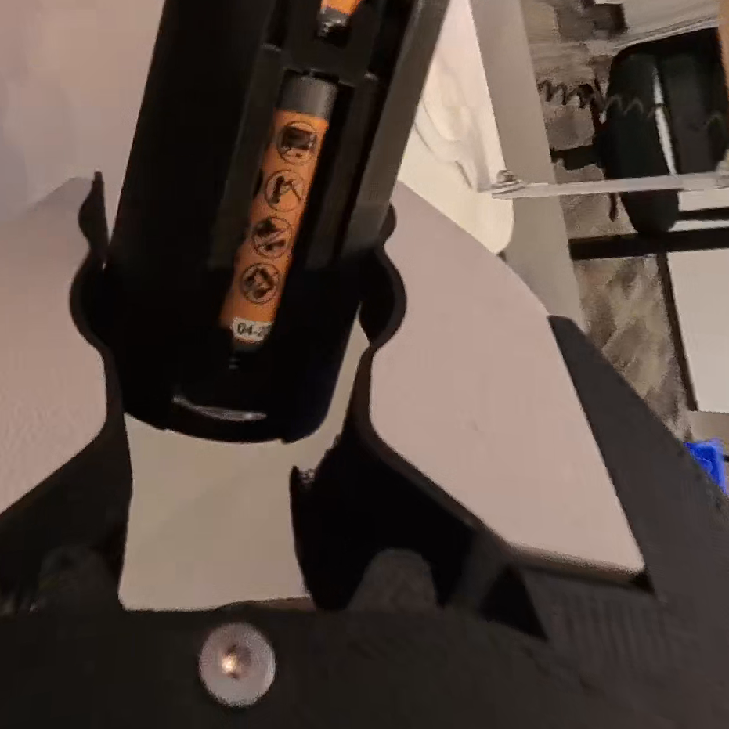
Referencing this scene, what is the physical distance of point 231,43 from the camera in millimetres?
76

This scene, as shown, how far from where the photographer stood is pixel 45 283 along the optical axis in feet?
0.282

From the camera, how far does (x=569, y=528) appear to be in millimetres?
74

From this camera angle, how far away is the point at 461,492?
0.245 feet

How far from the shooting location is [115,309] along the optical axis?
91 mm

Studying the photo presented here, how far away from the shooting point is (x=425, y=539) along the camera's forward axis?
2.96 inches
